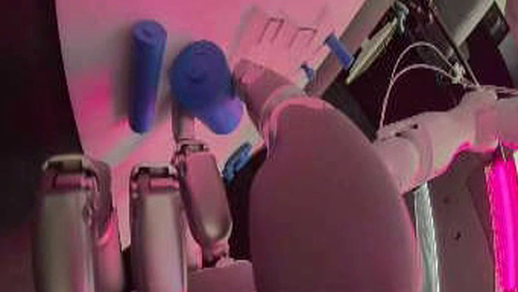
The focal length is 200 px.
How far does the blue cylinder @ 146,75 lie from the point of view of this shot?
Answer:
8.2 cm
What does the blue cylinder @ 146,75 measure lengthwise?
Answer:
4.9 cm
